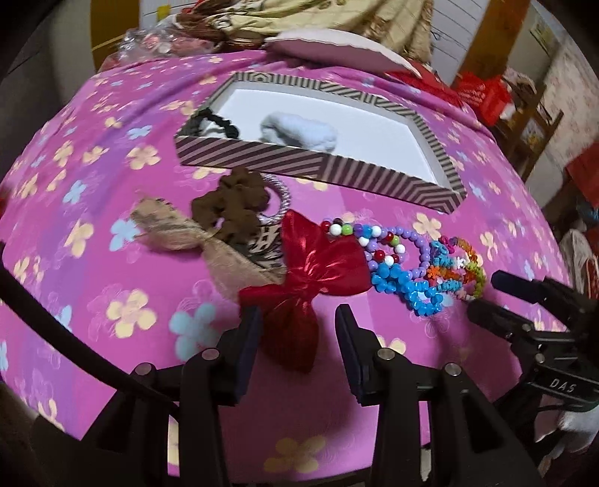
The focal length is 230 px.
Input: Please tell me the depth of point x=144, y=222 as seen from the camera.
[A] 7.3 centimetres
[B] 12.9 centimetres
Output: [B]
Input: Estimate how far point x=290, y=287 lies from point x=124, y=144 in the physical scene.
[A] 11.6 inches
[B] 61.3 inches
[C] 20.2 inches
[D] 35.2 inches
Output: [A]
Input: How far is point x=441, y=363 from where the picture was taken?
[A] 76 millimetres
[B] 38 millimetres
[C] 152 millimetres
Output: [C]
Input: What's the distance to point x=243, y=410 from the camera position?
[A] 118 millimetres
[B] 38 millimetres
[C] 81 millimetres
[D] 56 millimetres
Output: [A]
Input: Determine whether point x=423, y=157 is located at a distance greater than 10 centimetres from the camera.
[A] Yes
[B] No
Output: [A]
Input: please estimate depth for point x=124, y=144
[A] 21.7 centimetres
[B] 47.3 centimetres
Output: [A]
